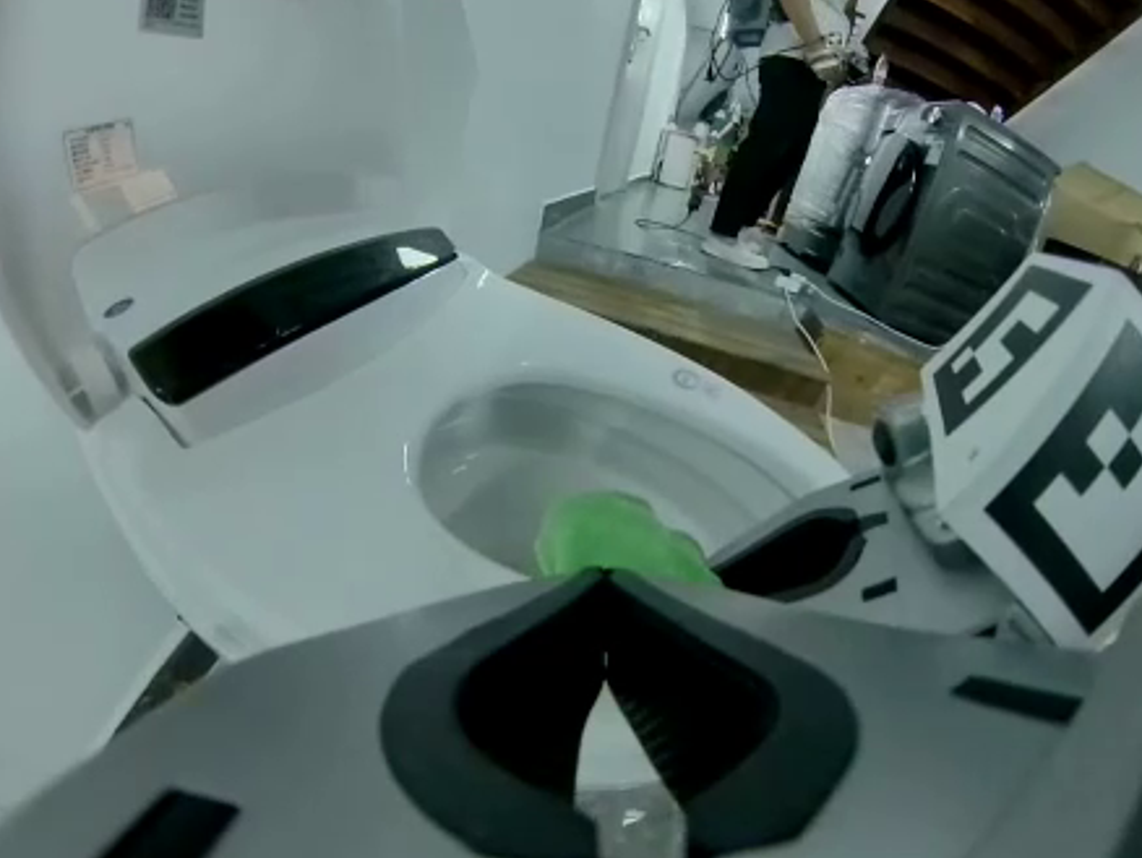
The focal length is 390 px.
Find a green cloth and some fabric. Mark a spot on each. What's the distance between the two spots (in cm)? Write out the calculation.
Green cloth: pixel (585, 528), depth ~ 14.6 cm
Fabric: pixel (770, 152), depth ~ 129.8 cm
Gap in the image plane ~ 112.0 cm
Depth gap = 129.8 - 14.6 = 115.2 cm
Distance = sqrt(gap in the image plane**2 + depth gap**2) = sqrt(112.0**2 + 115.2**2) = 160.7 cm
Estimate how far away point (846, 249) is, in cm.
158.1
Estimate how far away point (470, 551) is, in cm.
19.9
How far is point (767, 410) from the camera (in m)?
0.361
